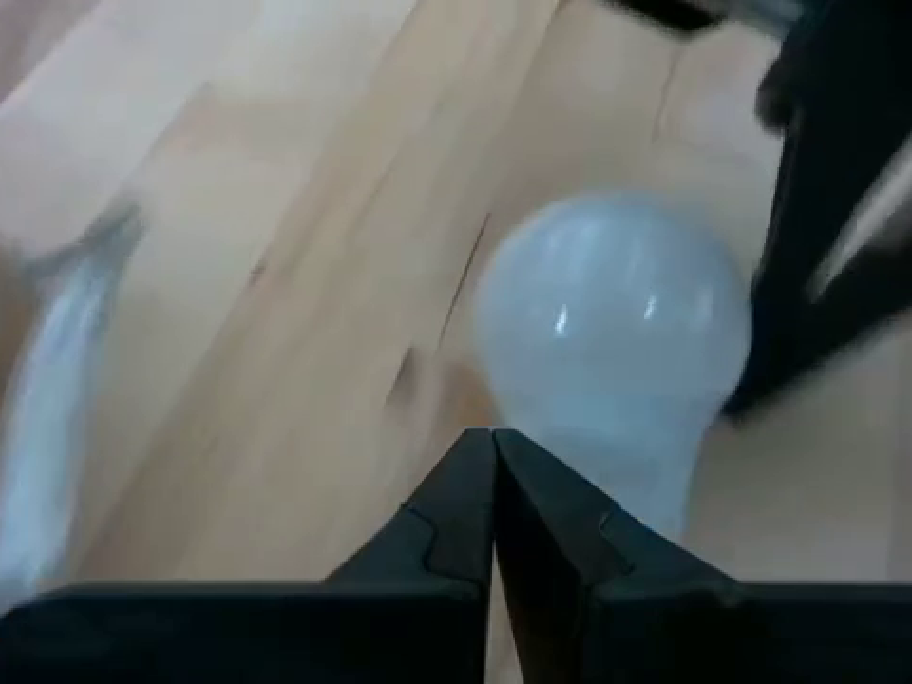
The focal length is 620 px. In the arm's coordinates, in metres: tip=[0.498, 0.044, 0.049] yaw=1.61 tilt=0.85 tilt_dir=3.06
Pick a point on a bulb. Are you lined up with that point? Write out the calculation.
Bulb: at (610, 306)
Going straight down, the gripper lands at: (455, 512)
Error right in the image ≈ 0.027 m
Error up in the image ≈ 0.034 m
Image right, in the arm's axes = (cos(yaw), sin(yaw)) = (cos(1.61), sin(1.61)) = (-0.039, 0.999)
Image up, in the arm's axes = (-sin(yaw), cos(yaw)) = (-0.999, -0.039)
Move = error right · image right + error up · image up = 0.027 · (-0.039, 0.999) + 0.034 · (-0.999, -0.039) = (-0.035, 0.026) m
Goal = tip + move = (0.498, 0.044) + (-0.035, 0.026) = (0.463, 0.070) m
Length of the move = √((-0.035)² + 0.026²) = 0.044 m
Lined up (within 0.02 m)? 0.044 ≥ 0.02, so no
